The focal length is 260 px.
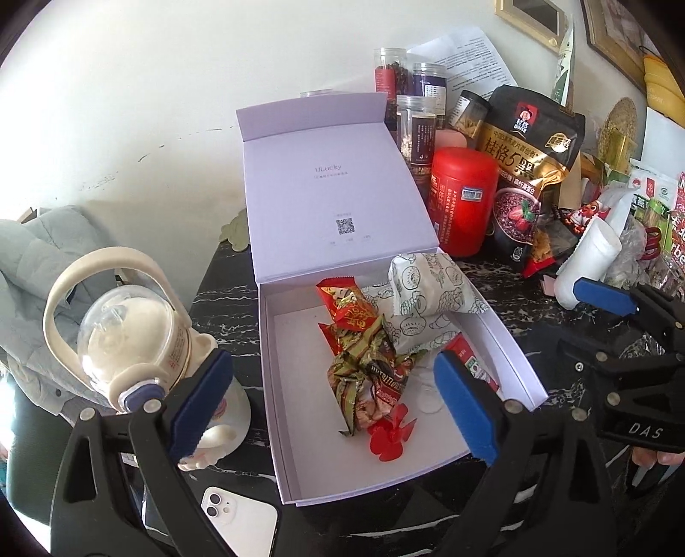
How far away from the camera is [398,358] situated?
0.722 ft

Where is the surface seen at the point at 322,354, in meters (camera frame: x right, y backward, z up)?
(-0.013, -0.272, -0.085)

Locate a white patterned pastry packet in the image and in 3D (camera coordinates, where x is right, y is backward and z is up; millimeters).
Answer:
[432, 291], at (92, -234, -16)

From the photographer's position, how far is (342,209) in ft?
1.025

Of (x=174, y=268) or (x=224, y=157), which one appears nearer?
(x=224, y=157)

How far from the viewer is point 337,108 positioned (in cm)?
33.4

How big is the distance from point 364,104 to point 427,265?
26.8 cm

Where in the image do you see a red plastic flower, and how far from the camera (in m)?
[390,432], 0.179 m

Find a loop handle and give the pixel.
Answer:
[61,303]

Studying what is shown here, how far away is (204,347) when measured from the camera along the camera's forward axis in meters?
0.156

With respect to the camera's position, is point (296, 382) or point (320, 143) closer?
point (296, 382)

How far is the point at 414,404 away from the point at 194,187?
23.12 inches

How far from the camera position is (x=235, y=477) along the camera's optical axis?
0.174 meters

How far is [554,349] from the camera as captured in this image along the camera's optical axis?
23.6 centimetres

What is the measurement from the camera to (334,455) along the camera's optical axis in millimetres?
191

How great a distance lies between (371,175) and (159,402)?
0.337 metres

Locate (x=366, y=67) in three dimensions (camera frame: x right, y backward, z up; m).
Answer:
(0.060, -0.377, 0.386)

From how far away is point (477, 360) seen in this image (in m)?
0.223

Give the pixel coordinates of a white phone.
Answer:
(240, 522)

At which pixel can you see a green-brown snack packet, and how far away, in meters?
[367, 377], 0.193 meters

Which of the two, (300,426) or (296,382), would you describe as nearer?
(300,426)

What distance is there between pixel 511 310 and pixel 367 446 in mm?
253

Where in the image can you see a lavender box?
(273, 385)
